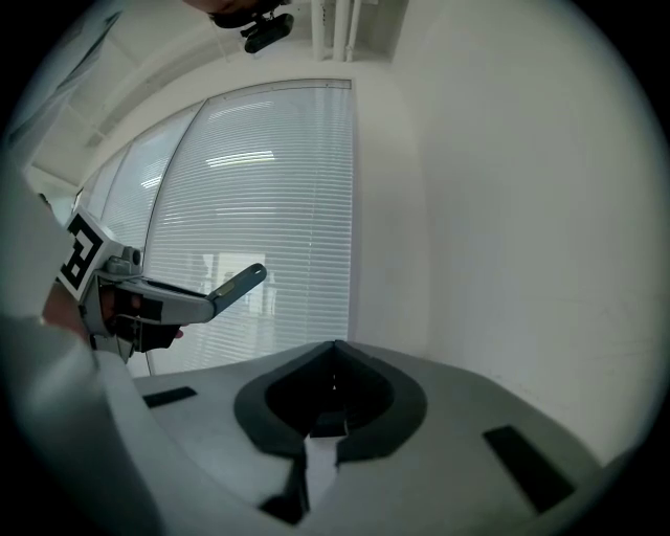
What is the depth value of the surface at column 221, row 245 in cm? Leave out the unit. 54.5
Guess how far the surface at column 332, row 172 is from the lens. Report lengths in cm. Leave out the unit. 58.0
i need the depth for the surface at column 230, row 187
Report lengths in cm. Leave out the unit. 56.4
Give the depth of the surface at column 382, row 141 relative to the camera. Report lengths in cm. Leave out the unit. 59.3
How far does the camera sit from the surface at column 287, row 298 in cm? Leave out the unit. 53.9
